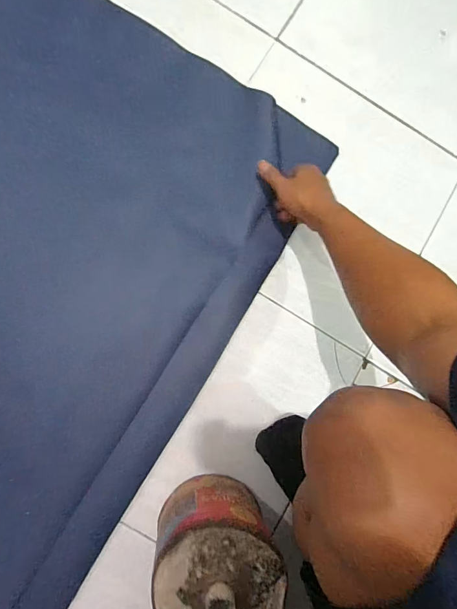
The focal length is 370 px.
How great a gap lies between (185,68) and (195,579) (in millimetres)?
718

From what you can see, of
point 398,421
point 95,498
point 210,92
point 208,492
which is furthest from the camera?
point 210,92

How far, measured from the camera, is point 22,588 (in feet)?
1.556

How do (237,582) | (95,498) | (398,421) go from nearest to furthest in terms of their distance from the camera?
1. (398,421)
2. (237,582)
3. (95,498)

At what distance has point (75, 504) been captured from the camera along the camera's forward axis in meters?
0.504

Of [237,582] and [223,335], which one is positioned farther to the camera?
[223,335]

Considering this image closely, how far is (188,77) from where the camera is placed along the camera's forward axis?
62.6 cm

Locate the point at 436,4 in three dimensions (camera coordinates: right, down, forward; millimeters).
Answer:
(381, -547, 742)

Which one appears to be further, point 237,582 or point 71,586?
point 71,586

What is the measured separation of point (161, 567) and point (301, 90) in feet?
2.419

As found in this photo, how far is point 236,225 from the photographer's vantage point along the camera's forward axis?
1.989 feet

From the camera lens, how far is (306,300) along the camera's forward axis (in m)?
0.610

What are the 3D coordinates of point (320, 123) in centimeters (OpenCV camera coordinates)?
(15.7, -30.5, 66.7)

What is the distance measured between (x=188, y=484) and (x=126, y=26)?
714 mm

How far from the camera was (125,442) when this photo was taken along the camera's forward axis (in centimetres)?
54.2

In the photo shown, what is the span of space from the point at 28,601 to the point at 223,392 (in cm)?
39.5

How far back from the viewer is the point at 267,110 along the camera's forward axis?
0.614 metres

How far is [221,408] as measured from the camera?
55.2 centimetres

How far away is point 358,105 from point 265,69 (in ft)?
0.559

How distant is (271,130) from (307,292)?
263mm

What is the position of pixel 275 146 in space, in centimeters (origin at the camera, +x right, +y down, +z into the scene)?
(7.4, -25.3, 62.6)

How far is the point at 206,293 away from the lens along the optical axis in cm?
59.0

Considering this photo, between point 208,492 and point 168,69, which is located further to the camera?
point 168,69
